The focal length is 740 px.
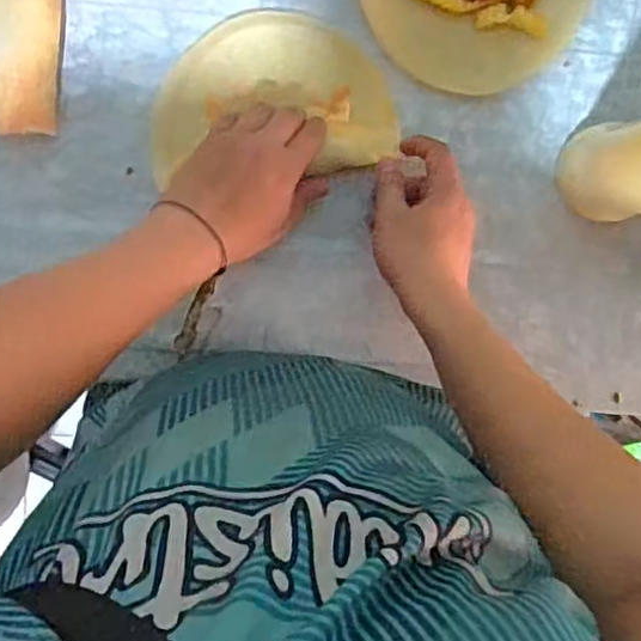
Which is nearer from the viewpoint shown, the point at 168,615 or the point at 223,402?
the point at 168,615

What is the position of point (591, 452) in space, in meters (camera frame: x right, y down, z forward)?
(0.159, 0.077, 0.438)

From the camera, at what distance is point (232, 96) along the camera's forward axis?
0.572 metres

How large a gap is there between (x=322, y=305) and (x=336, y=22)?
8.65 inches

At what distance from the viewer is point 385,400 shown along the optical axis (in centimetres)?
46.9

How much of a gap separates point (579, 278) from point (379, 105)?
219mm

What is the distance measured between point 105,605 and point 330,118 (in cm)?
41.1

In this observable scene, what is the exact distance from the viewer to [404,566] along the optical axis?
27.4 cm

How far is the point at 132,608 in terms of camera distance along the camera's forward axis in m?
0.256

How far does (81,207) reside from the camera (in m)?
0.574

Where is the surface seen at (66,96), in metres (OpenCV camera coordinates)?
(-0.193, -0.171, 0.560)

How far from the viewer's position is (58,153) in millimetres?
567

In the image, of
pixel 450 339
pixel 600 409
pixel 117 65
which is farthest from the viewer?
pixel 600 409

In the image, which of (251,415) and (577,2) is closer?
(251,415)

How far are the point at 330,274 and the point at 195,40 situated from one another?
20.7 cm

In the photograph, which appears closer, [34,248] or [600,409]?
[34,248]

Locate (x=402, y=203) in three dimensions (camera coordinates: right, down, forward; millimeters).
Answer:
(58, -84, 530)

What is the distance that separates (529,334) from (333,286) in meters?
0.173

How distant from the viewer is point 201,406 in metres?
0.396

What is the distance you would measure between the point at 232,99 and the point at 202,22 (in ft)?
0.202

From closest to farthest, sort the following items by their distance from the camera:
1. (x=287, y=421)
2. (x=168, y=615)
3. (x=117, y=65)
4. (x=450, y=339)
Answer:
1. (x=168, y=615)
2. (x=287, y=421)
3. (x=450, y=339)
4. (x=117, y=65)

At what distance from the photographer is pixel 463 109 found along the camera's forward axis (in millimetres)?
593

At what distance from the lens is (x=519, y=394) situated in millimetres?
472
